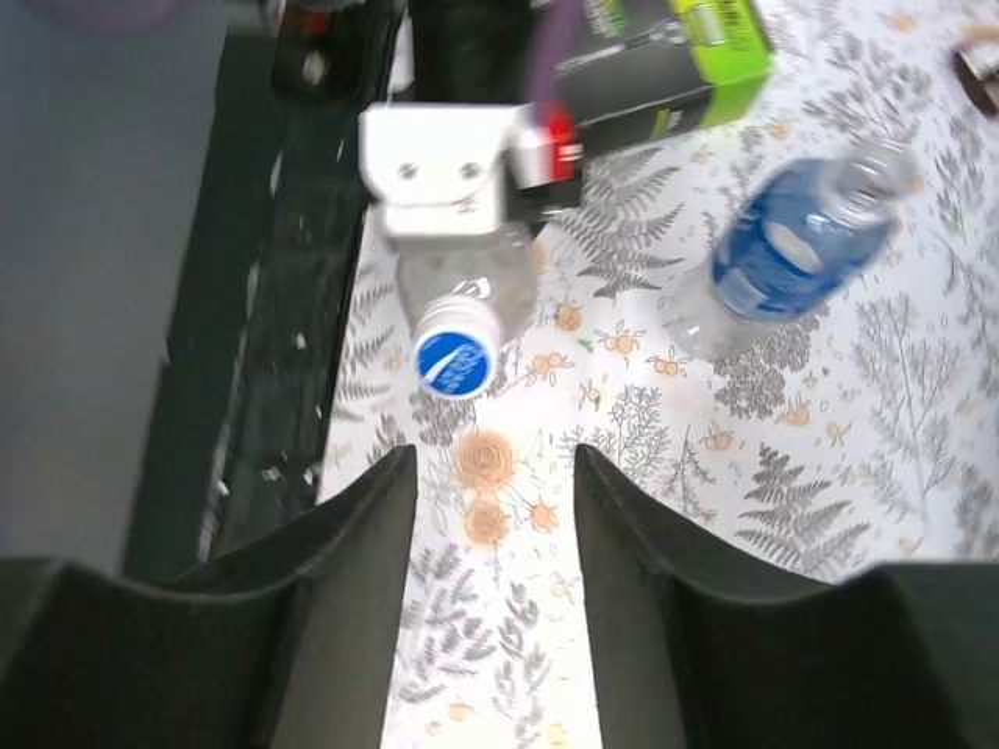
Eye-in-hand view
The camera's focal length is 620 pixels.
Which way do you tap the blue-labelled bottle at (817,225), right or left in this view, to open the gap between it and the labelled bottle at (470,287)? right
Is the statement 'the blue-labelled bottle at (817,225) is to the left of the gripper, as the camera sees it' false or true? false
